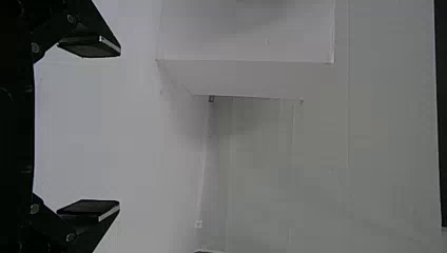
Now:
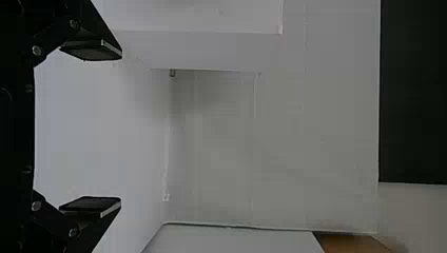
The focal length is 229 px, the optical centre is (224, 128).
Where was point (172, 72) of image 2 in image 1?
[211, 98]
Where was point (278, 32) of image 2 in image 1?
[329, 60]
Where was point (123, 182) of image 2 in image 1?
[160, 208]
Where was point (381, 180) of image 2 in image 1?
[444, 225]
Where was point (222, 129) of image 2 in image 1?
[259, 156]
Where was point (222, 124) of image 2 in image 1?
[259, 151]
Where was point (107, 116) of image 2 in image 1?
[150, 141]
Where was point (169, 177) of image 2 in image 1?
[202, 203]
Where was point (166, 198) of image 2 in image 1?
[198, 225]
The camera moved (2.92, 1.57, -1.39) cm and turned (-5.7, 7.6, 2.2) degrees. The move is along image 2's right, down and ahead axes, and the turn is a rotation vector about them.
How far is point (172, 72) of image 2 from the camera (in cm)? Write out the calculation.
In image 1: (211, 98)
Lens distortion: small
Corrected for the turn = (211, 98) rotated by (5.7, -7.6, -2.2) degrees = (178, 75)
Shift in x = 178 - 172 = 6 px, too small to triangulate
Depth by eye ≈ 105.2 cm
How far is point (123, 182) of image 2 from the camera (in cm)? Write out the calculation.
In image 1: (160, 208)
Lens distortion: small
Corrected for the turn = (160, 208) rotated by (5.7, -7.6, -2.2) degrees = (131, 189)
Shift in x = 131 - 123 = 8 px, too small to triangulate
Depth by eye ≈ 64.1 cm
